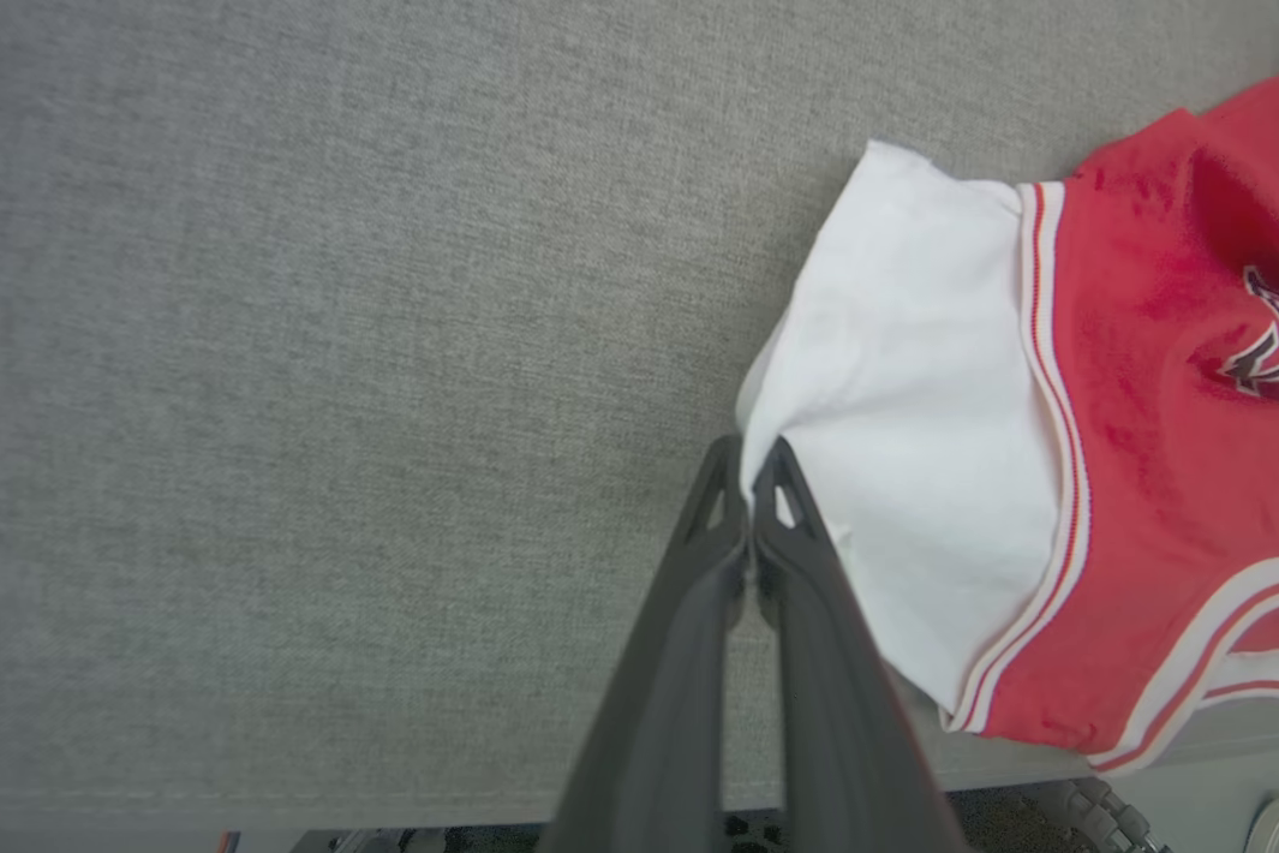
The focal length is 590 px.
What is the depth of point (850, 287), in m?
0.138
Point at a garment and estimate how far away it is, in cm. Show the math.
Position in the image: (1241, 314)
Endpoints: (1075, 172), (1178, 728)
Span in pixels = √((1178 - 1075)² + (728 - 172)²) = 565 px
Actual span ≈ 18.6 cm
Distance from the camera = focal length · actual span / span in pixels = 590 · 18.6 / 565 = 19.4 cm
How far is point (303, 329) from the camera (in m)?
0.118
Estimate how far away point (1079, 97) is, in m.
0.190
